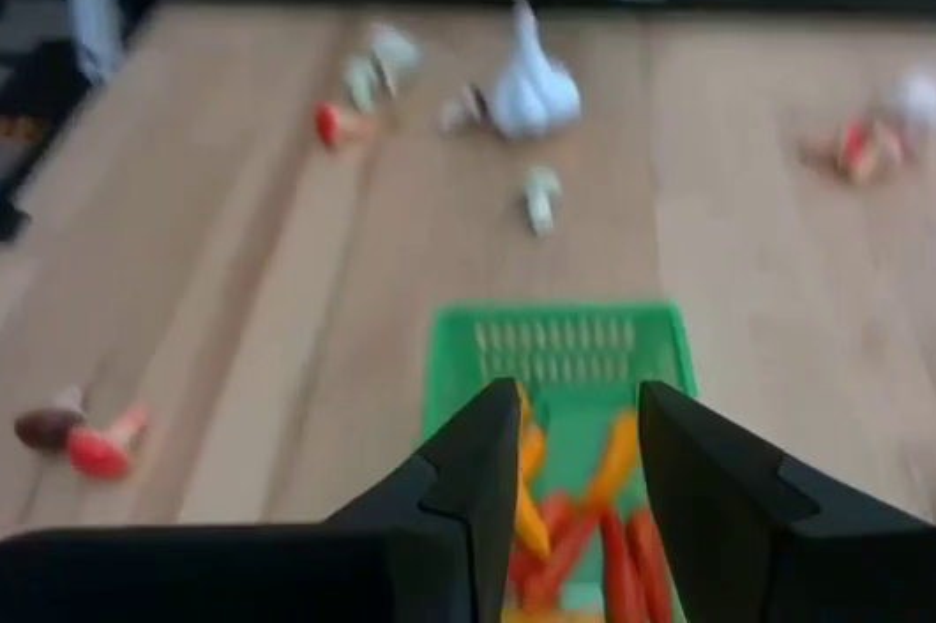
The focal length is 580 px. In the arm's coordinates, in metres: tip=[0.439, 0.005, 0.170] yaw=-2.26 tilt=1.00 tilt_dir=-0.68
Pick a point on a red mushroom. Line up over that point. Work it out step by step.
Red mushroom: at (96, 447)
Where the gripper would land: (559, 582)
Offset right in the picture ≈ -0.209 m
Offset up in the picture ≈ 0.052 m
Picture right, in the arm's axes = (cos(yaw), sin(yaw)) = (cos(-2.26), sin(-2.26)) = (-0.636, -0.772)
Picture up, in the arm's axes = (-sin(yaw), cos(yaw)) = (0.772, -0.636)
Move = offset right × picture right + offset up × picture up = -0.209 × (-0.636, -0.772) + 0.052 × (0.772, -0.636) = (0.173, 0.128) m
New position = tip + move = (0.439, 0.005) + (0.173, 0.128) = (0.612, 0.133) m
Distance to move = √(0.173² + 0.128²) = 0.215 m
Lined up before moving (within 0.02 m)? 0.215 ≥ 0.02, so no
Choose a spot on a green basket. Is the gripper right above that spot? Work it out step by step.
Green basket: at (580, 350)
Where the gripper would land: (559, 582)
Offset right in the picture ≈ 0.012 m
Offset up in the picture ≈ 0.100 m
Picture right, in the arm's axes = (cos(yaw), sin(yaw)) = (cos(-2.26), sin(-2.26)) = (-0.636, -0.772)
Picture up, in the arm's axes = (-sin(yaw), cos(yaw)) = (0.772, -0.636)
Move = offset right × picture right + offset up × picture up = 0.012 × (-0.636, -0.772) + 0.100 × (0.772, -0.636) = (0.070, -0.073) m
New position = tip + move = (0.439, 0.005) + (0.070, -0.073) = (0.509, -0.068) m
Distance to move = √(0.070² + (-0.073)²) = 0.101 m
Lined up (within 0.02 m)? 0.101 ≥ 0.02, so no
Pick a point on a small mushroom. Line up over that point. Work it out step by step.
Small mushroom: at (46, 422)
Where the gripper would land: (559, 582)
Offset right in the picture ≈ -0.238 m
Offset up in the picture ≈ 0.064 m
Picture right, in the arm's axes = (cos(yaw), sin(yaw)) = (cos(-2.26), sin(-2.26)) = (-0.636, -0.772)
Picture up, in the arm's axes = (-sin(yaw), cos(yaw)) = (0.772, -0.636)
Move = offset right × picture right + offset up × picture up = -0.238 × (-0.636, -0.772) + 0.064 × (0.772, -0.636) = (0.201, 0.143) m
New position = tip + move = (0.439, 0.005) + (0.201, 0.143) = (0.640, 0.148) m
Distance to move = √(0.201² + 0.143²) = 0.247 m
Lined up before moving (within 0.02 m)? 0.247 ≥ 0.02, so no
